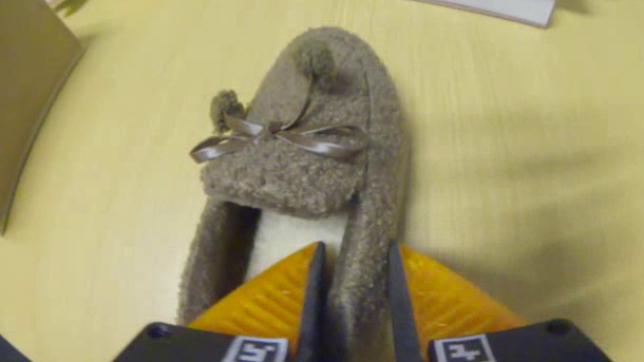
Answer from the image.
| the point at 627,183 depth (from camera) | 0.166 meters |
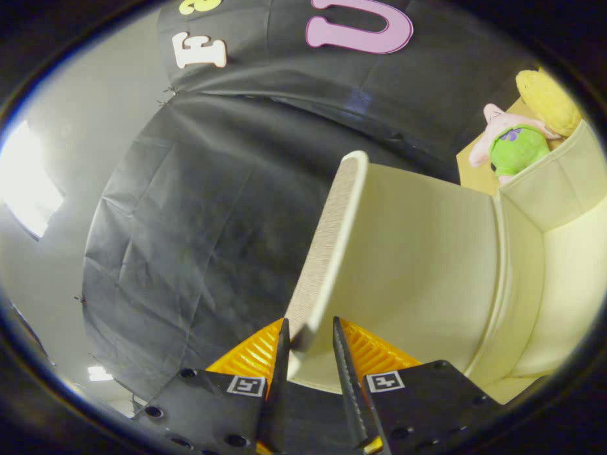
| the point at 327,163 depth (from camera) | 0.666 meters |
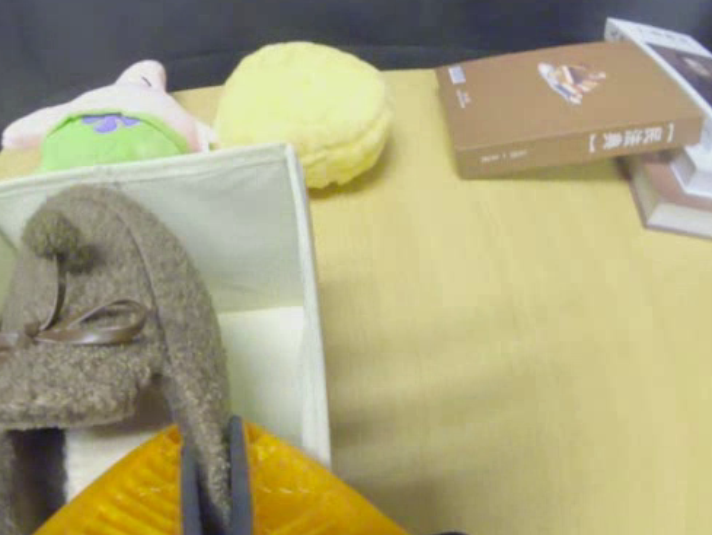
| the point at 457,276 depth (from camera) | 0.393 meters |
